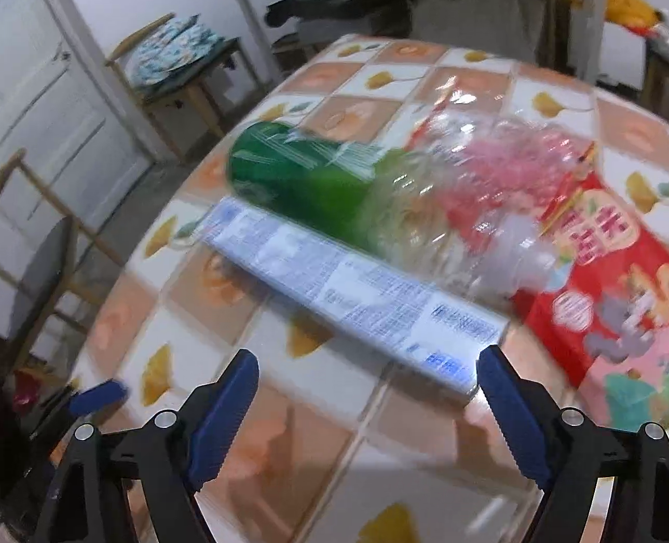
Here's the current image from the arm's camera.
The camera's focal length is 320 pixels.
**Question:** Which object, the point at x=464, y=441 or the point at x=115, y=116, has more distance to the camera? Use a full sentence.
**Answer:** Between the point at x=464, y=441 and the point at x=115, y=116, the more distant from the lens is the point at x=115, y=116.

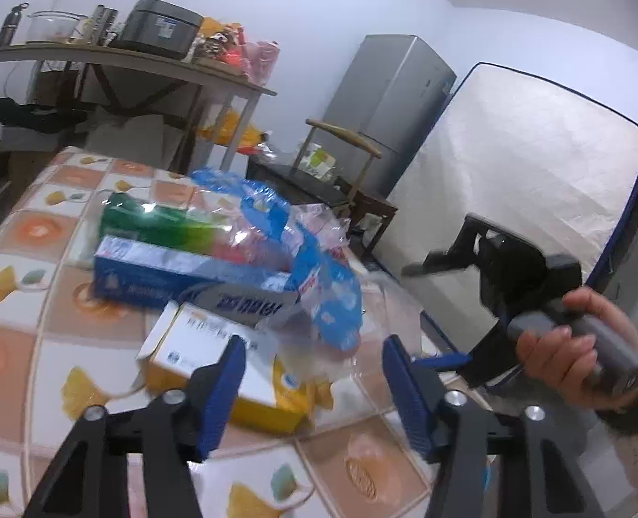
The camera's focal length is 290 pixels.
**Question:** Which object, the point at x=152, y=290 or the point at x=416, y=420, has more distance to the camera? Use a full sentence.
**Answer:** Between the point at x=152, y=290 and the point at x=416, y=420, the more distant from the lens is the point at x=152, y=290.

